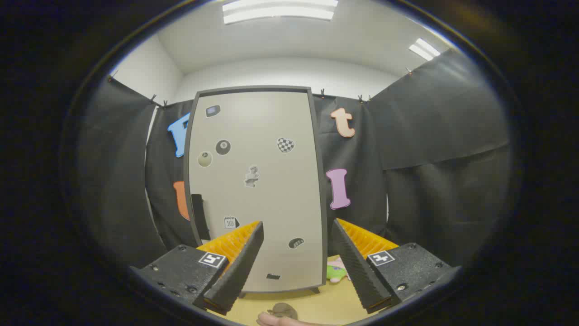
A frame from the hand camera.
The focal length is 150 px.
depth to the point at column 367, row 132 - 98.3 cm.
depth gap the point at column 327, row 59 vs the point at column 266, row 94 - 131.5 cm.
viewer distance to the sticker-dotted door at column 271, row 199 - 38.4 cm.
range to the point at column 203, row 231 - 31.8 cm.
